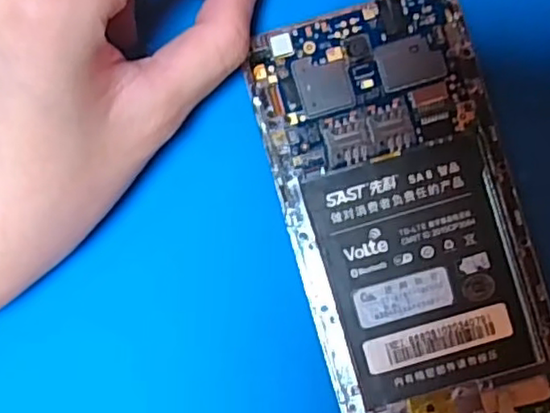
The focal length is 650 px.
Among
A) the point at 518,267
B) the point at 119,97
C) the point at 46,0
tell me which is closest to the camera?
the point at 46,0

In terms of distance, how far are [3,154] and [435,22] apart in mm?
130

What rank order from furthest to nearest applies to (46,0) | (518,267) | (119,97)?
(518,267)
(119,97)
(46,0)

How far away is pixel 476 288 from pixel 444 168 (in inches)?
1.51

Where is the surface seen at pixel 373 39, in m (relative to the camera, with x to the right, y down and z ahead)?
(0.030, -0.051, 0.205)

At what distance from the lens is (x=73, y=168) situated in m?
0.17

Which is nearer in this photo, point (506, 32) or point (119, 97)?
point (119, 97)

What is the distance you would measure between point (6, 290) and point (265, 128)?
90 mm

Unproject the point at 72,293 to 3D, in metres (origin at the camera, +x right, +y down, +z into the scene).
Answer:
(-0.066, 0.028, 0.210)

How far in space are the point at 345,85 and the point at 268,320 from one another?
0.253 feet

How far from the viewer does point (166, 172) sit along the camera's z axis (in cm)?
21.0

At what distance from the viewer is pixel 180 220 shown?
0.21 m

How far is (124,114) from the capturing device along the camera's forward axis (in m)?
0.18

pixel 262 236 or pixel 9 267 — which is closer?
pixel 9 267

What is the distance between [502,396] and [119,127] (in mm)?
138

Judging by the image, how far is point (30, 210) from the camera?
170 millimetres

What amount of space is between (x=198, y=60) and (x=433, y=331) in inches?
4.19

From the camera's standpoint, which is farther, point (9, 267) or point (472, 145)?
point (472, 145)

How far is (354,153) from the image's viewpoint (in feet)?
0.66

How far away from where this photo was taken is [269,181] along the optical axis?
20.7 centimetres

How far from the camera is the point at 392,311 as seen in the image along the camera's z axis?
199 mm

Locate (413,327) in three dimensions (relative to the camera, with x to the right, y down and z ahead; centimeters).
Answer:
(4.3, 3.8, 19.9)

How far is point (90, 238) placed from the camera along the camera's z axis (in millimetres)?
209
